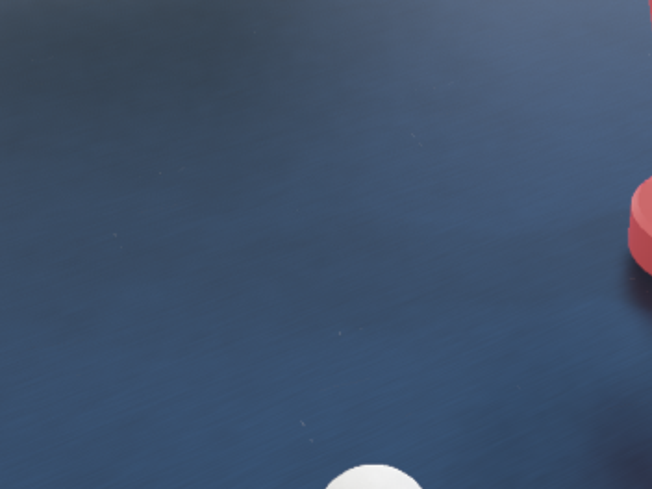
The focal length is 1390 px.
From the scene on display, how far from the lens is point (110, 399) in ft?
2.61

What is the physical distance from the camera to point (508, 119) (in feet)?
3.50

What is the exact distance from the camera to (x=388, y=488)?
63.9 cm

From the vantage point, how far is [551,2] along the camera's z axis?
4.138ft
